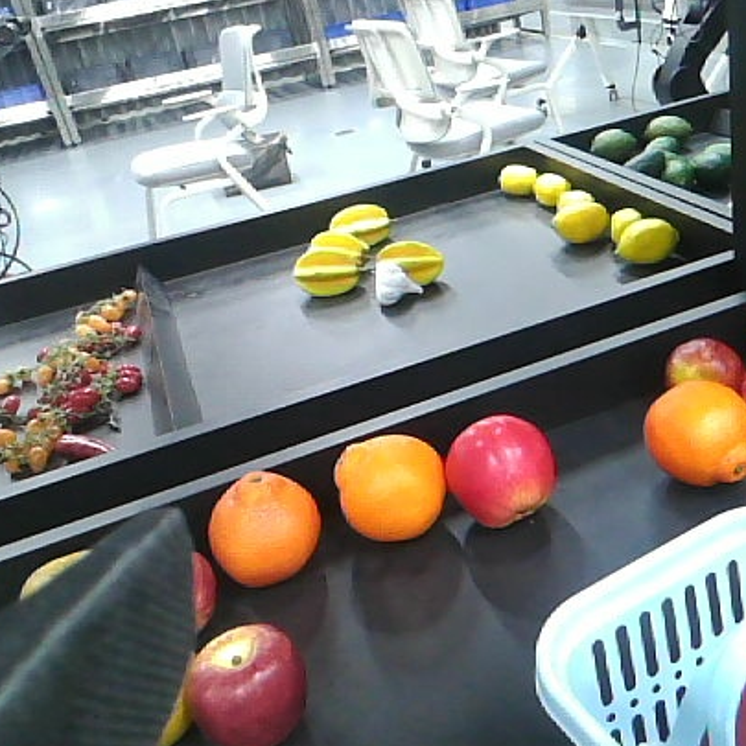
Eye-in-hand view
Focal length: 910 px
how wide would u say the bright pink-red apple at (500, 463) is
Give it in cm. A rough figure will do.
9 cm
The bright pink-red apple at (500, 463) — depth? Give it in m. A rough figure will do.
0.75 m
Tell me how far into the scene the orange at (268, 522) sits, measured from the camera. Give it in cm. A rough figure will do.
74 cm
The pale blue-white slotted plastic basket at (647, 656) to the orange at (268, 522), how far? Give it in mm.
345 mm
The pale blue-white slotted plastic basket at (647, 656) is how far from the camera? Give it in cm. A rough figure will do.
53 cm
